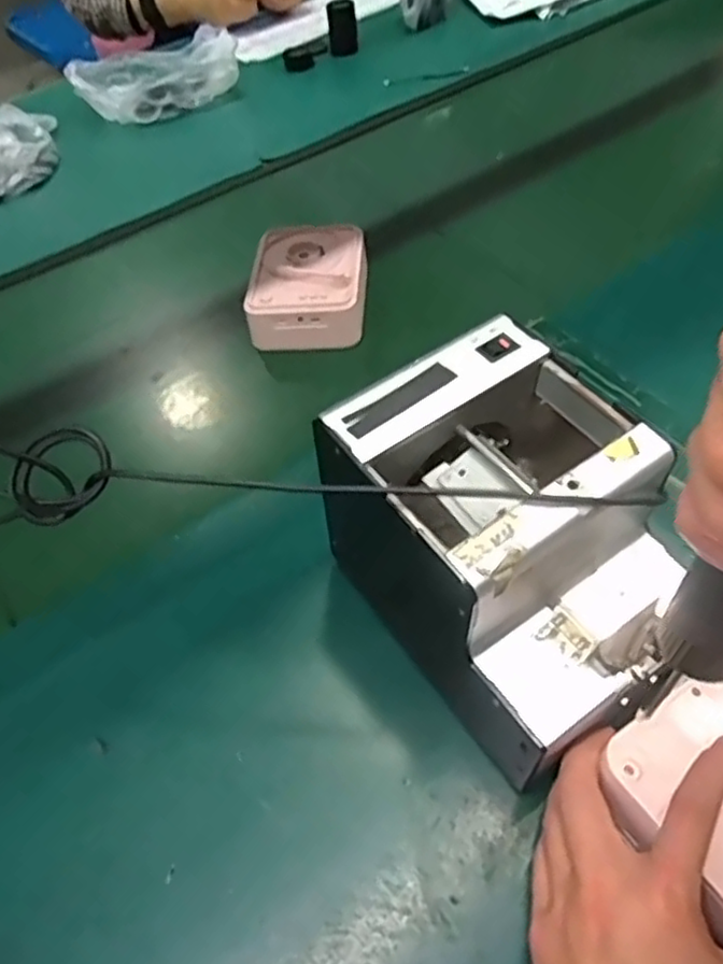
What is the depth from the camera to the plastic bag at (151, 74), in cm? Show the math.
Edges: (73, 91), (235, 47)
Actual size across the line of sight: about 22.1 cm
Size in pixels = sqrt((235 - 73)^2 + (91 - 47)^2) = 168 px
Focal length: about 720 px
Depth = focal length * actual size / size in pixels = 720 * 22.1 / 168 = 94.7 cm
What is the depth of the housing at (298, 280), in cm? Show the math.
Edges: (305, 226), (305, 351)
Actual size across the line of sight: about 11.3 cm
Size in pixels = 351 - 226 = 125 px
Depth = focal length * actual size / size in pixels = 720 * 11.3 / 125 = 65.1 cm
